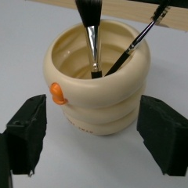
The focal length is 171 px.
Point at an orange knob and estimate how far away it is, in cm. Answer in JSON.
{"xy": [56, 93], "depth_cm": 14.8}
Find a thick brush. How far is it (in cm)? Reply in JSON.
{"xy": [90, 23], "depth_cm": 16.8}
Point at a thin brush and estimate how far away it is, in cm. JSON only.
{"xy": [139, 37], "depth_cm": 14.1}
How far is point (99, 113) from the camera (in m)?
0.160
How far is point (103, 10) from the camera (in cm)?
39.3
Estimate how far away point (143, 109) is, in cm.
9.3
